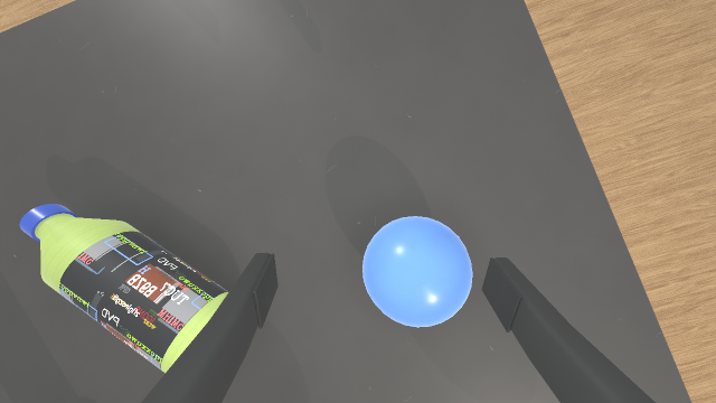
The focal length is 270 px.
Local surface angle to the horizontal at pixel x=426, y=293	11°
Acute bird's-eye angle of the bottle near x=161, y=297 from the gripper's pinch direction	29°
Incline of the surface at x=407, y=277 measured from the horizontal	12°
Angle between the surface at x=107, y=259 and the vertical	50°
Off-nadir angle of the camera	7°
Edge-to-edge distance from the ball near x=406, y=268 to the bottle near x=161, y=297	10cm
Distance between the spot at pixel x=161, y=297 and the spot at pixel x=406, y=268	17cm
